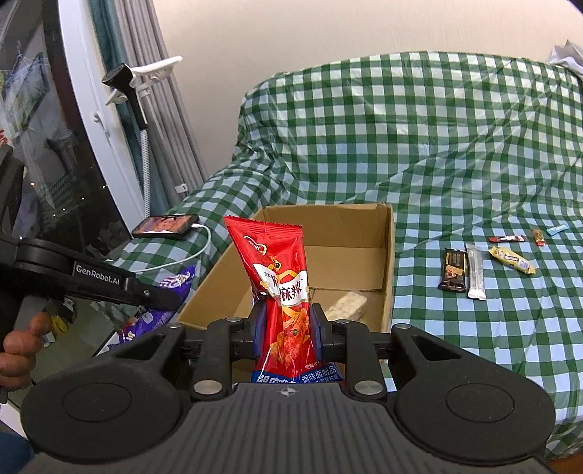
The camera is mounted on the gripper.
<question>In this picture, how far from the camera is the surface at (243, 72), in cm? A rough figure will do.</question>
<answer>Approx. 90 cm</answer>
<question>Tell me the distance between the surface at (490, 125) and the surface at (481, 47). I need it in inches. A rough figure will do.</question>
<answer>Approx. 13 in</answer>
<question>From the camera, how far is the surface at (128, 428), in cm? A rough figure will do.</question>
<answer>Approx. 4 cm</answer>
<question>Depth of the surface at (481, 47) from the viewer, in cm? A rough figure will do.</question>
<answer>Approx. 54 cm</answer>
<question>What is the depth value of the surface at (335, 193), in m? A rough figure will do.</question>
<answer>Approx. 0.78 m</answer>
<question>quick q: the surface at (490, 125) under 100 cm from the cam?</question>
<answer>Yes</answer>
